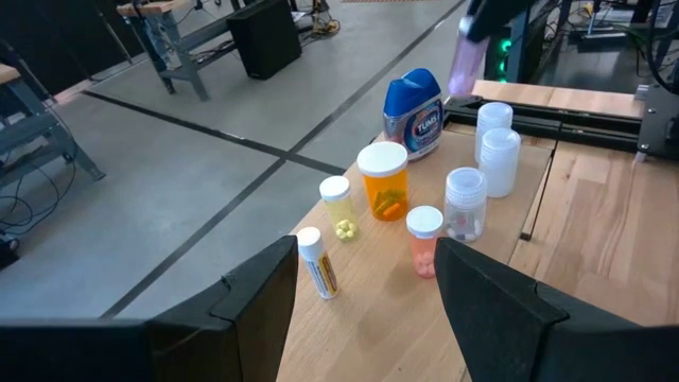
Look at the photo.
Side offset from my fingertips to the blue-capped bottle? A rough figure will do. right: 64 mm
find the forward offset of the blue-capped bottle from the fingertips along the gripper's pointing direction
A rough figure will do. ~269 mm
